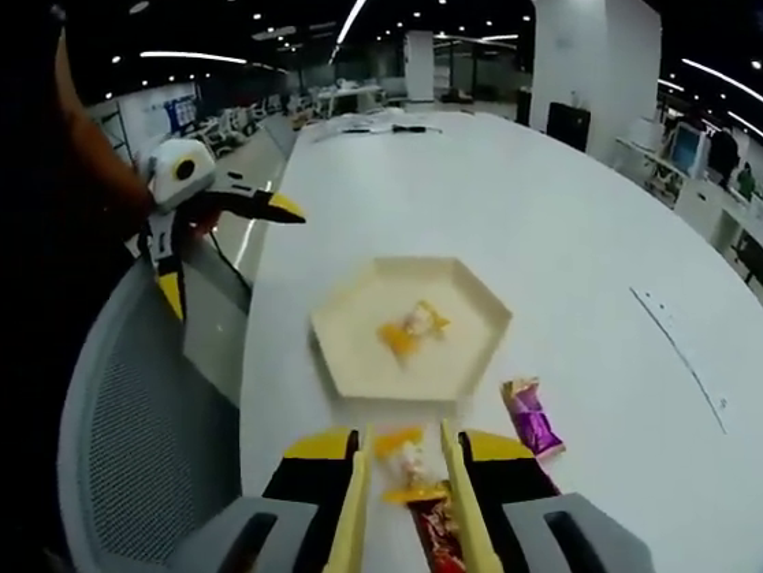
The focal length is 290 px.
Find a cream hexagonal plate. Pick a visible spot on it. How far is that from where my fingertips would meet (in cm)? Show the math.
Where the fingertips would meet: pixel (434, 423), depth ≈ 12.8 cm
Cream hexagonal plate: pixel (477, 307), depth ≈ 33.9 cm
Ahead = object depth - fingertip depth = 33.9 - 12.8 = 21.1 cm
Right of the fingertips ≈ 7.0 cm
Down from the fingertips ≈ -5.4 cm
Distance = √(ahead² + right² + down²) = √(21.1² + 7.0² + (-5.4)²) = 22.9 cm
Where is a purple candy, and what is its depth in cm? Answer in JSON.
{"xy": [532, 416], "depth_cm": 23.6}
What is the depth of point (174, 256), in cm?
20.5
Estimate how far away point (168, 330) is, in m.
0.243
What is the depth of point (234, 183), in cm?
27.2
